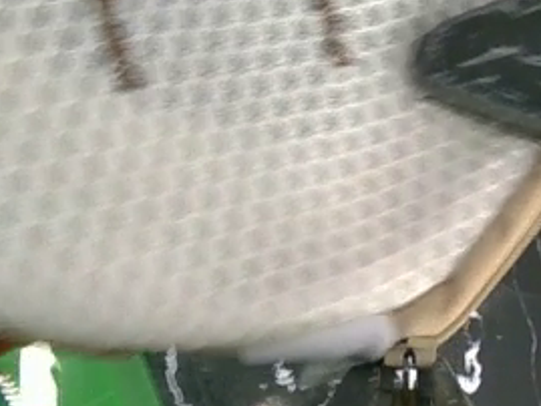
Input: How much distance separates the camera from point (59, 165)? Use a full sentence.
Output: The estimated depth of point (59, 165) from the camera is 111 mm.
Input: How much distance separates the camera from point (302, 45)? Use a full sentence.
Output: The estimated depth of point (302, 45) from the camera is 128 mm.
Input: How much distance separates the camera from point (212, 394)? Use a full sentence.
Output: The estimated depth of point (212, 394) from the camera is 269 mm.
